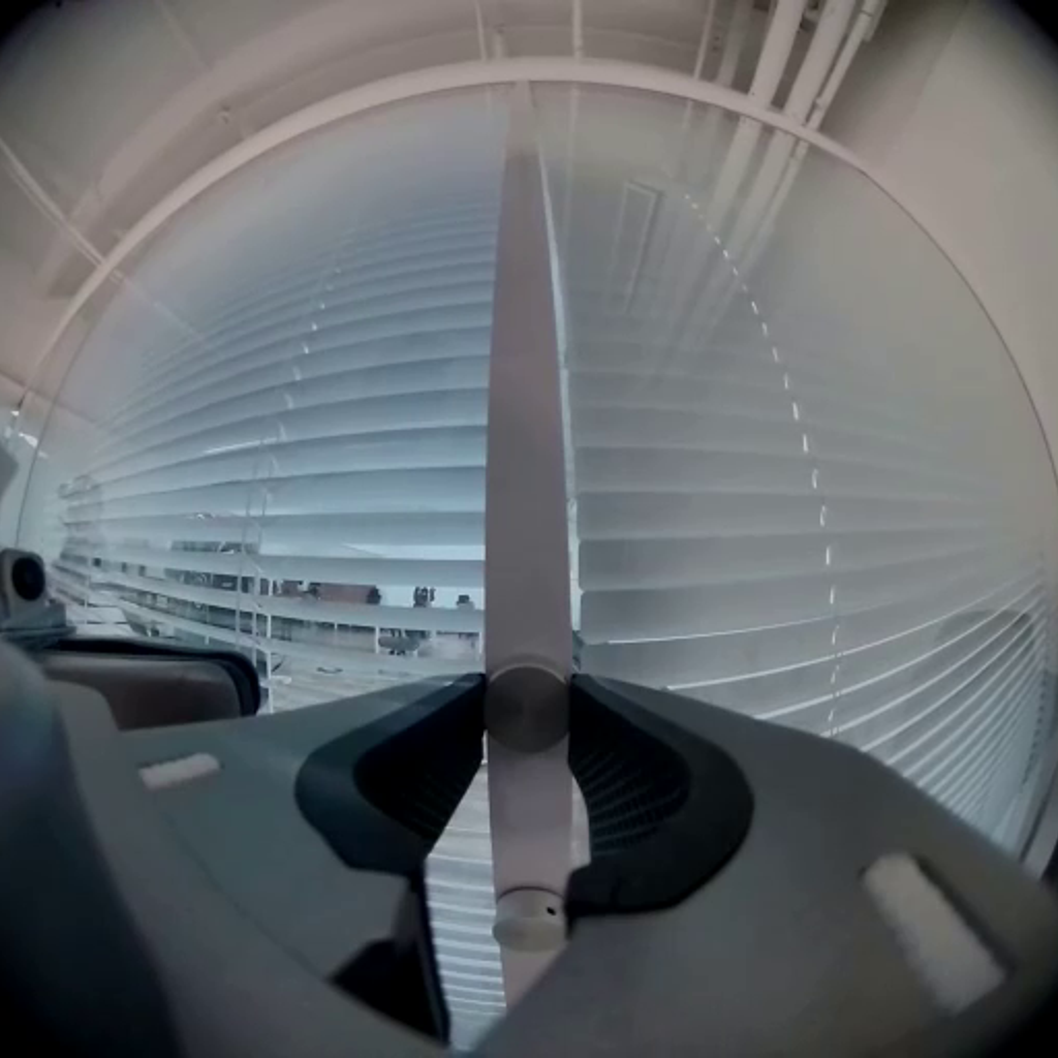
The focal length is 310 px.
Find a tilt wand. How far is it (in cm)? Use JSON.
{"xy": [530, 416], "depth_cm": 11.7}
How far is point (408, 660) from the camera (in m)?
0.14
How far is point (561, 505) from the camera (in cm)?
11.1
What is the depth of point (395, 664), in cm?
14.3
